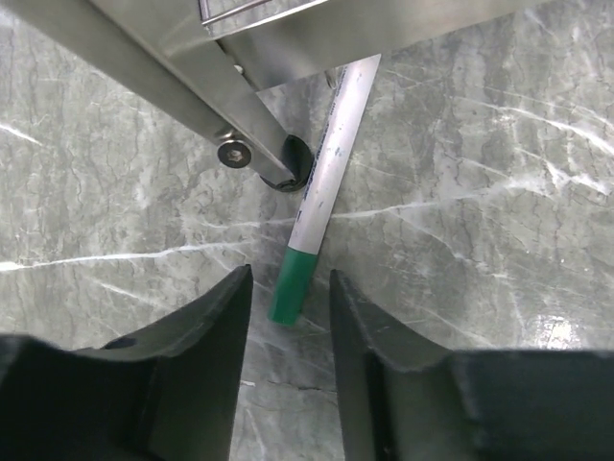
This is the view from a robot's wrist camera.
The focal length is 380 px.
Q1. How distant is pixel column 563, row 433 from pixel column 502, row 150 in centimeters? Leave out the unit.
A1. 13.3

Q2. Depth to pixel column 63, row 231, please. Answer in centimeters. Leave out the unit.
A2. 18.4

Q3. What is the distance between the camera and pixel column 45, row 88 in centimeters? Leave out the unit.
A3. 19.2

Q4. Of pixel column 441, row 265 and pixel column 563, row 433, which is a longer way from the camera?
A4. pixel column 441, row 265

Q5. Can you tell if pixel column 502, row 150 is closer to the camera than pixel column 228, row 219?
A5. Yes.

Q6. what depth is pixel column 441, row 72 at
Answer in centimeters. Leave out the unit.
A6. 14.9

